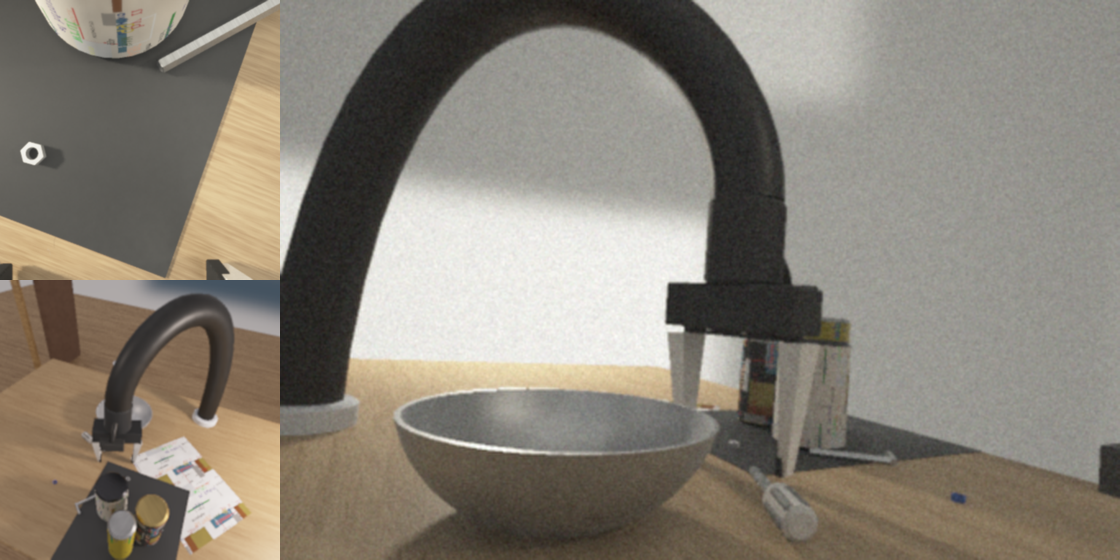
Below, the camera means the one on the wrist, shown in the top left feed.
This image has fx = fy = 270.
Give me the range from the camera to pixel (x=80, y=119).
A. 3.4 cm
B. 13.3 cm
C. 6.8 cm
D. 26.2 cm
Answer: B.
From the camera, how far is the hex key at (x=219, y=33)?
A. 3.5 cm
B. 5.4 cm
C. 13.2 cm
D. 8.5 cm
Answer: C.
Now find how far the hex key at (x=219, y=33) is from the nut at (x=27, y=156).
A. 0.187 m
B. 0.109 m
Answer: B.
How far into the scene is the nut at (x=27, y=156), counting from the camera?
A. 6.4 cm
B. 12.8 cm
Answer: B.
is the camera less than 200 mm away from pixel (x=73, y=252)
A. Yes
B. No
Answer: A.
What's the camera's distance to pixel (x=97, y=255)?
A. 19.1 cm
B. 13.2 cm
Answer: B.
